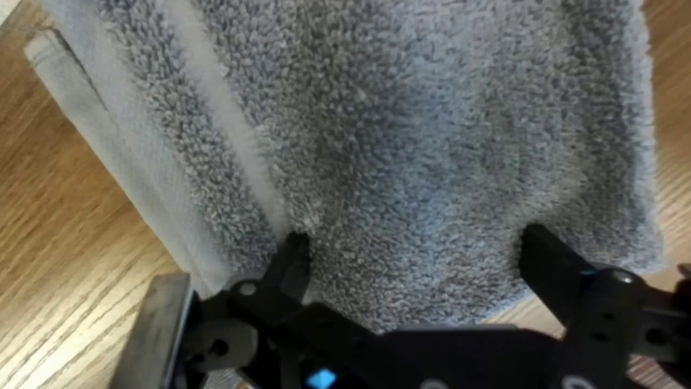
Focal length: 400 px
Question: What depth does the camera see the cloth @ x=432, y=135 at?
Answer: Roughly 14.1 cm.

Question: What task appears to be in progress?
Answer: The gripper appears to be handling or folding a grey towel.

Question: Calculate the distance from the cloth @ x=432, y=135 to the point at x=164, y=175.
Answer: My estimate is 9.6 cm.

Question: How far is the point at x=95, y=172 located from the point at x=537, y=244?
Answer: Around 16.6 cm, point to point.

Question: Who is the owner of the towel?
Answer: The owner of the towel cannot be determined from the photo.

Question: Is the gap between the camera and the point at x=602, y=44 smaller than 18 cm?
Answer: Yes.

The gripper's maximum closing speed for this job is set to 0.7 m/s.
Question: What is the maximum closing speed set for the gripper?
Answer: The maximum closing speed is set to 0.7 m/s.

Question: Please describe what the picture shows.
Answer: The picture shows a grey terry towel lying on a wood-grain surface, with the black fingers of a gripper at the lower edge of the view.

